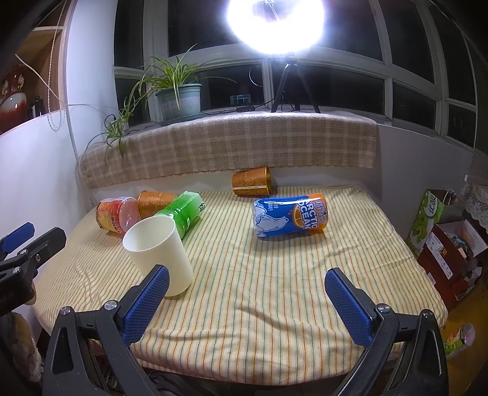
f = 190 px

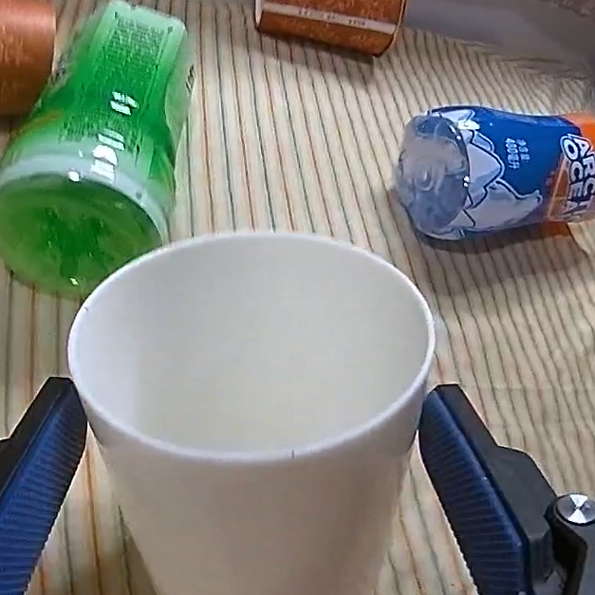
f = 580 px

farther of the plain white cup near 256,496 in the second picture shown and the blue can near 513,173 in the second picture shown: the blue can
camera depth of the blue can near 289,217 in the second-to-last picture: 0.30 meters
